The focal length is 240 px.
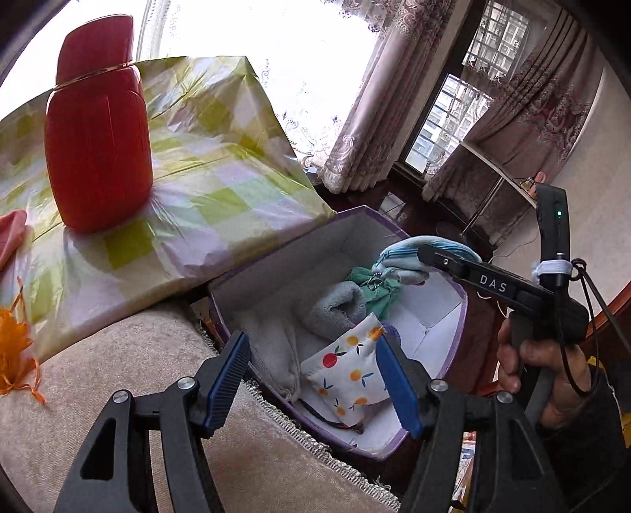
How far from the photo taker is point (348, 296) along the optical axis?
32.6 cm

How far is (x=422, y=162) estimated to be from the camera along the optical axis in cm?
186.1

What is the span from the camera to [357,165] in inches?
48.91

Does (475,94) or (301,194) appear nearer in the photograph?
(301,194)

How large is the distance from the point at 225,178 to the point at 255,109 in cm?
13.7

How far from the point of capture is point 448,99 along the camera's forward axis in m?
1.35

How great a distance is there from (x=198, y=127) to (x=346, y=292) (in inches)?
15.69

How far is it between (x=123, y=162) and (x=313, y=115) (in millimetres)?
1106

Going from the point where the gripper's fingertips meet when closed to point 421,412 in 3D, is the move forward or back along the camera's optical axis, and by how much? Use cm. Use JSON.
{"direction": "back", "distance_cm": 6.8}

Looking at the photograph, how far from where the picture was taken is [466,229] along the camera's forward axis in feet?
5.17

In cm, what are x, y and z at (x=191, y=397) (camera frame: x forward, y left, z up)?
(6.7, 4.0, -4.2)

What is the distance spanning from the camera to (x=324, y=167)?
1.32 metres

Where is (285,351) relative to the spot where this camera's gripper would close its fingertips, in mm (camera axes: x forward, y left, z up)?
(143, 30, -58)

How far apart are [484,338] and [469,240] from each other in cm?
90.5

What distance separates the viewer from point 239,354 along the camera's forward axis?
0.10 metres

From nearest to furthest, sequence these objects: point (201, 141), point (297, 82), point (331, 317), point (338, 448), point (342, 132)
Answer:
point (338, 448) → point (331, 317) → point (201, 141) → point (297, 82) → point (342, 132)

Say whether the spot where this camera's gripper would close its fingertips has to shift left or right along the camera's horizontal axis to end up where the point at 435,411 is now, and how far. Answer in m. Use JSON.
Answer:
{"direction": "right", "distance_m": 0.041}

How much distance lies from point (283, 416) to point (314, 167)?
56.57 inches

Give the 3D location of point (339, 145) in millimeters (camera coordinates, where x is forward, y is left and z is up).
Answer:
(1175, -153, 684)

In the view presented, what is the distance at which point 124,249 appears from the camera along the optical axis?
188 mm

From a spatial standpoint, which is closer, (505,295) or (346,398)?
(505,295)

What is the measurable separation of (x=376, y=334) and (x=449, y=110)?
2.02 m

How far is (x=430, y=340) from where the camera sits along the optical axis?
1.206 ft

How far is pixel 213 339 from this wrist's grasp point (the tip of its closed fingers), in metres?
0.13

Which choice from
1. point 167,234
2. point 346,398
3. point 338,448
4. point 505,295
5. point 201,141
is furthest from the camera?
point 201,141

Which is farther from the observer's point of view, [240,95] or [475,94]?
[475,94]

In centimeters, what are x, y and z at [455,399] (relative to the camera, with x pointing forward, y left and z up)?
(6.1, -4.7, -4.2)
